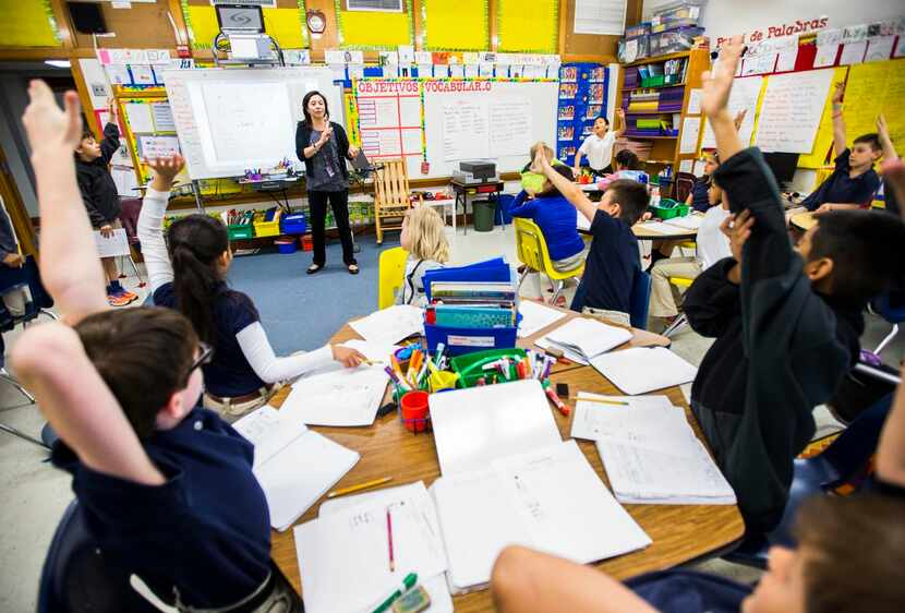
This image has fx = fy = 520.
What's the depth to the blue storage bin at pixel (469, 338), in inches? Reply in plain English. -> The camera sees the blue storage bin at pixel (469, 338) at a depth of 49.3 in.
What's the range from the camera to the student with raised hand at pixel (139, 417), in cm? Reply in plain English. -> The student with raised hand at pixel (139, 417) has a depth from the camera of 61.5 cm.
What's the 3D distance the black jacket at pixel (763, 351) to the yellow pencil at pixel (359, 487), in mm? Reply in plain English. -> The black jacket at pixel (763, 351) and the yellow pencil at pixel (359, 487) sit about 711 mm from each other.
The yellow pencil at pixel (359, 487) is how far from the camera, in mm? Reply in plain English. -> Along the camera's viewing axis, the yellow pencil at pixel (359, 487) is 911 mm out.
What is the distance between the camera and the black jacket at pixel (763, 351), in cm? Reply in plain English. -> The black jacket at pixel (763, 351) is at a depth of 82.5 cm.
